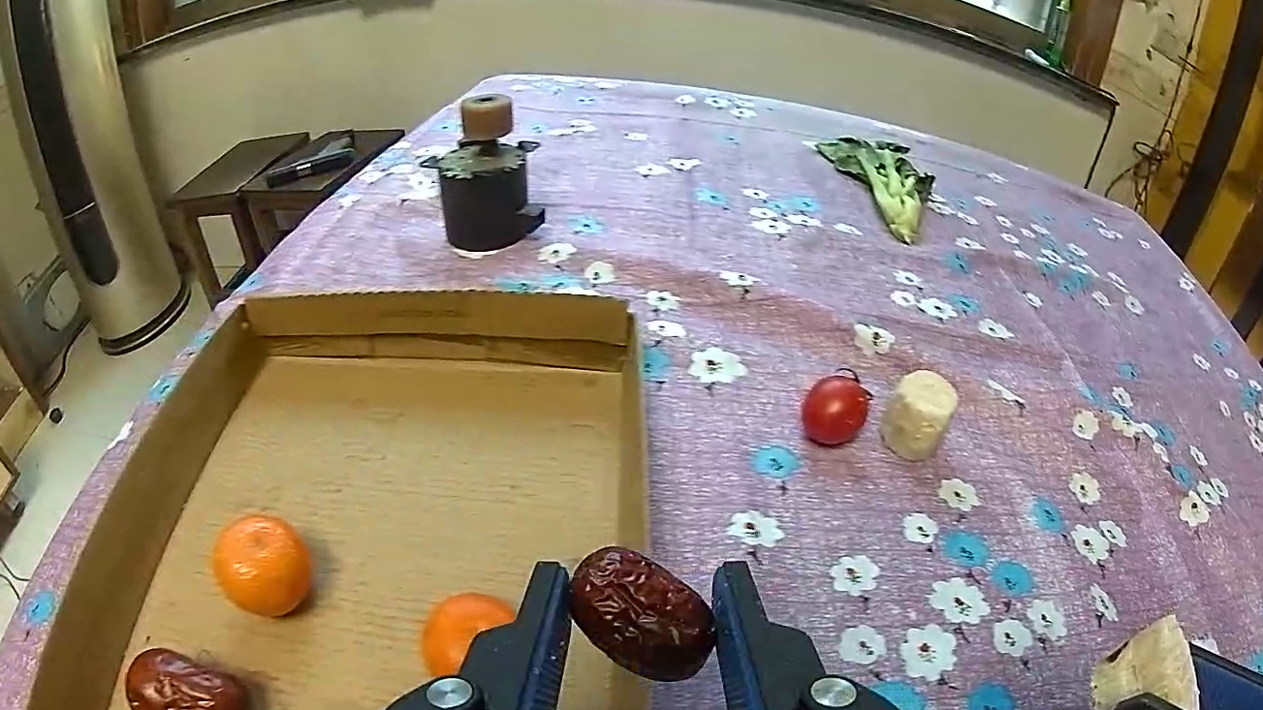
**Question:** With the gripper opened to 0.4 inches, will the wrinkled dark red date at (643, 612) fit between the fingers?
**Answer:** No.

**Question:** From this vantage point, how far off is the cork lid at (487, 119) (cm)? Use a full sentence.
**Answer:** From the lens, the cork lid at (487, 119) is about 31.8 centimetres away.

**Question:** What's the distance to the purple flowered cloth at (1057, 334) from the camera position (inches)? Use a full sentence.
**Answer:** From the lens, the purple flowered cloth at (1057, 334) is about 13.9 inches away.

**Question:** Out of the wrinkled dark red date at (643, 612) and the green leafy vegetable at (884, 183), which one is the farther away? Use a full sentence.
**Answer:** Between the wrinkled dark red date at (643, 612) and the green leafy vegetable at (884, 183), the more distant from the lens is the green leafy vegetable.

